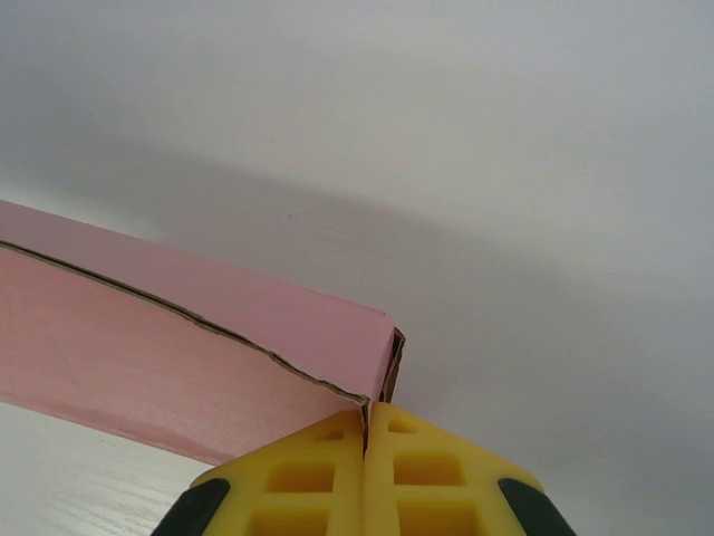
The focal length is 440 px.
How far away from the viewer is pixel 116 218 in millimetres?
234

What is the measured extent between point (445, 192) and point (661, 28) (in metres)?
0.16

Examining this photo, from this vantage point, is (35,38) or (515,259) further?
(35,38)

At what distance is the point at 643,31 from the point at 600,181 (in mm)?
102

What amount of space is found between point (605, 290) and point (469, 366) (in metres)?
0.08

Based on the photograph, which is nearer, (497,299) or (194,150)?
(497,299)

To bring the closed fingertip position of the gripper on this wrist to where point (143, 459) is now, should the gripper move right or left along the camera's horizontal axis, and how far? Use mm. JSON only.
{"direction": "left", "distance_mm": 101}

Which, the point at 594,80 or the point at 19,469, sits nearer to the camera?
the point at 19,469

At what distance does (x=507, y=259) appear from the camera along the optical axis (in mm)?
216

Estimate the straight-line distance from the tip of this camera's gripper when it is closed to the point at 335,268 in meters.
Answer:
0.13

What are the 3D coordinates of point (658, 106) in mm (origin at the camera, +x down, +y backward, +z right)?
(-87, -235, 163)

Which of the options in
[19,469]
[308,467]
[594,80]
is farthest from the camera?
[594,80]

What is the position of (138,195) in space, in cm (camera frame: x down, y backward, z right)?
(-3.9, -23.7, -12.1)

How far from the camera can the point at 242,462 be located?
2.74 inches

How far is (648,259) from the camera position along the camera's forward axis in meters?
0.21

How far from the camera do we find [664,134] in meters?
0.23

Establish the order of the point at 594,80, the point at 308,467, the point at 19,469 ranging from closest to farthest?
the point at 308,467, the point at 19,469, the point at 594,80

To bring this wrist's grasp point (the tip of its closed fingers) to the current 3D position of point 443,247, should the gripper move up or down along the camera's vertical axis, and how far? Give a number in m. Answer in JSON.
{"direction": "up", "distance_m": 0.046}

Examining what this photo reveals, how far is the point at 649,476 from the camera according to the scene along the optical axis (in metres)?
0.19

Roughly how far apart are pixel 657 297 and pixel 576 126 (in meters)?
0.10

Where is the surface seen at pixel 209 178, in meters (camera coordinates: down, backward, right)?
(-0.049, -0.238, -0.082)

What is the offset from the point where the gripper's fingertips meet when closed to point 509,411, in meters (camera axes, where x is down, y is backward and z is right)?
(0.030, -0.103, 0.067)

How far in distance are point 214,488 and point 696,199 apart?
0.26m

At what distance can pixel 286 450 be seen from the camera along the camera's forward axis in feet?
0.24

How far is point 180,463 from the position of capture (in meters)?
0.20

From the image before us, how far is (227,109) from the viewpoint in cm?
25.0
